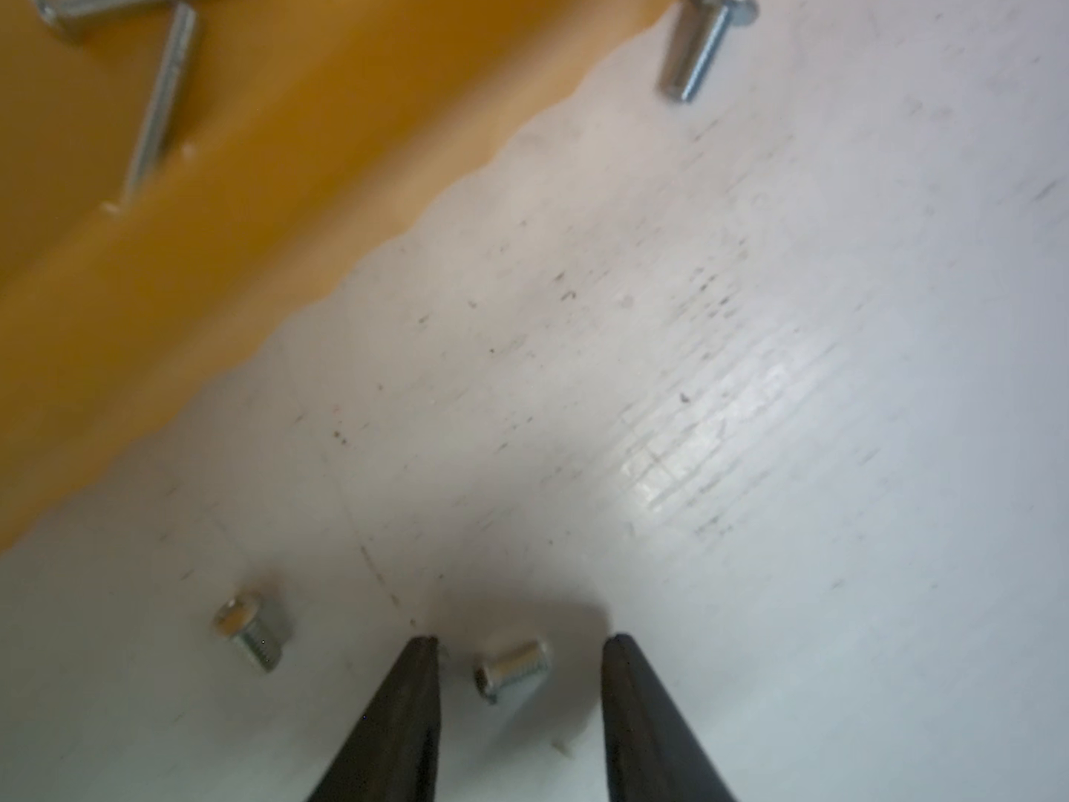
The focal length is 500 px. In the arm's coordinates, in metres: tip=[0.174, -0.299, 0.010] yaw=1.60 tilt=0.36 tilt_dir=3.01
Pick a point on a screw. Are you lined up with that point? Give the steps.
Screw: pixel (76, 9)
Where the gripper would land: (527, 656)
Gap right in the image ≈ -0.067 m
Gap up in the image ≈ 0.104 m
Image right, in the arm's axes = (cos(yaw), sin(yaw)) = (cos(1.60), sin(1.60)) = (-0.029, 1.000)
Image up, in the arm's axes = (-sin(yaw), cos(yaw)) = (-1.000, -0.029)
Move = gap right × image right + gap up × image up = -0.067 × (-0.029, 1.000) + 0.104 × (-1.000, -0.029) = (-0.102, -0.070) m
Target = tip + move = (0.174, -0.299) + (-0.102, -0.070) = (0.072, -0.369) m
Distance to move = √((-0.102)² + (-0.070)²) = 0.124 m
Lined up (within 0.02 m)? 0.124 ≥ 0.02, so no
